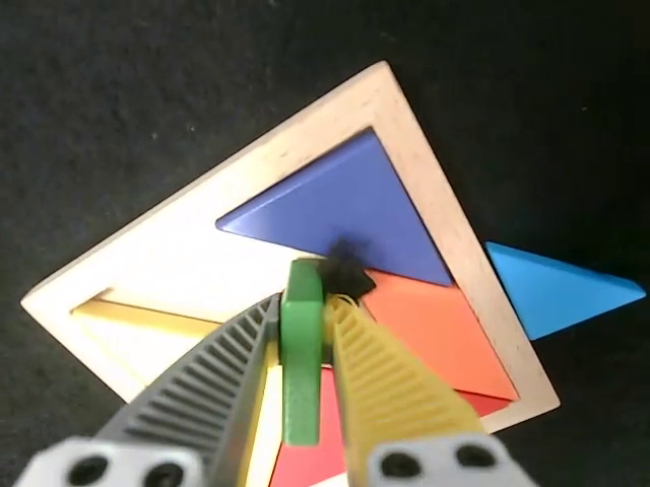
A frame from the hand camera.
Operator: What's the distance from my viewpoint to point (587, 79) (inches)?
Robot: Estimated at 4.2 in.
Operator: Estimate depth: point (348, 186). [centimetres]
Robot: That's 11.3 cm.
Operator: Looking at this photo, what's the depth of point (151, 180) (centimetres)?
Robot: Depth: 12.3 cm.
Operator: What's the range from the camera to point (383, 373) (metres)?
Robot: It's roughly 0.096 m from the lens.
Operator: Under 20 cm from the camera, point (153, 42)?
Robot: yes
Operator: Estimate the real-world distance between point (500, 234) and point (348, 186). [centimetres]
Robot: That's roughly 4.6 cm.
